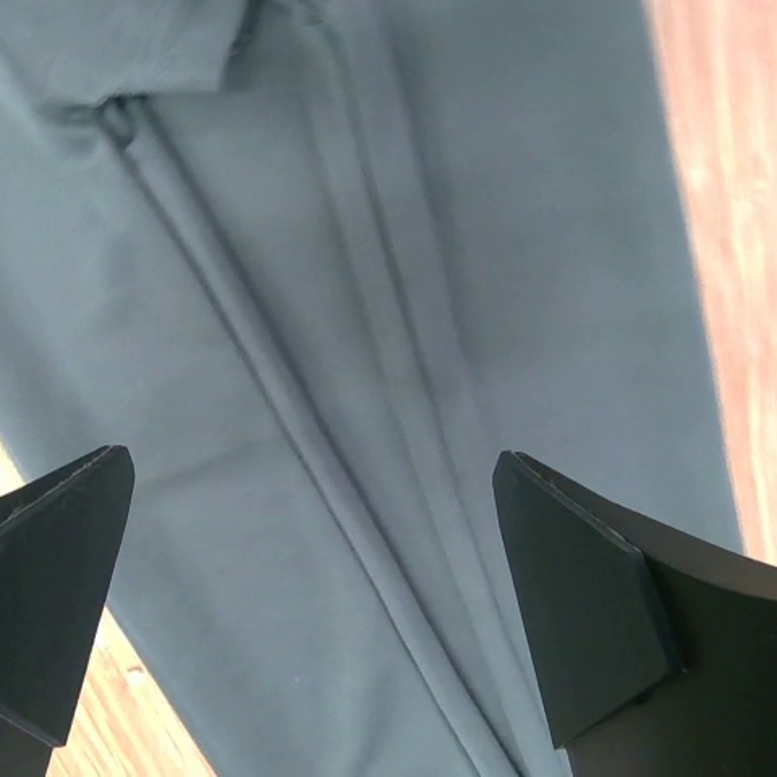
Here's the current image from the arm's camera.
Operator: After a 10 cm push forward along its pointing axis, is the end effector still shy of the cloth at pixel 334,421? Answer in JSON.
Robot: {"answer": false}
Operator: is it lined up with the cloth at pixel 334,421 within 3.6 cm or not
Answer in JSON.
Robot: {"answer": false}
